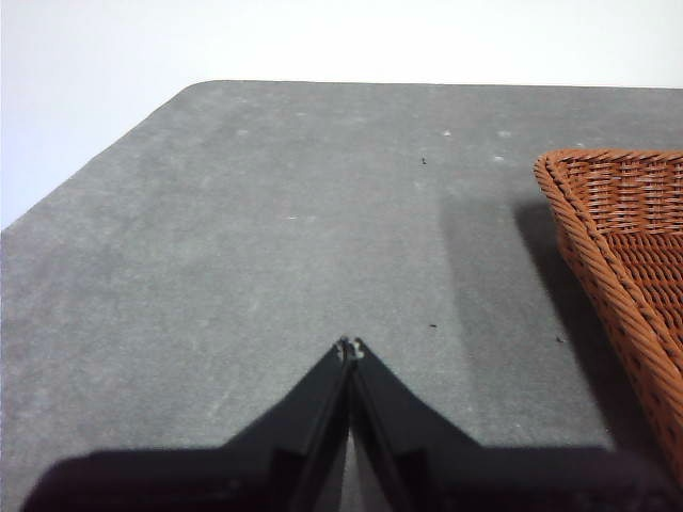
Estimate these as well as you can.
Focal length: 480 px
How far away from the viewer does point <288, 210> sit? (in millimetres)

414 mm

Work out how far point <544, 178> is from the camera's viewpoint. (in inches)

12.8 in

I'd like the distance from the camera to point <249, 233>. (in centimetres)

38.5 cm

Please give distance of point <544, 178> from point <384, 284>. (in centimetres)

12.8 cm

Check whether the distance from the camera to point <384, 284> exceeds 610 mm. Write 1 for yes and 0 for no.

0

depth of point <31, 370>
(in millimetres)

270 mm

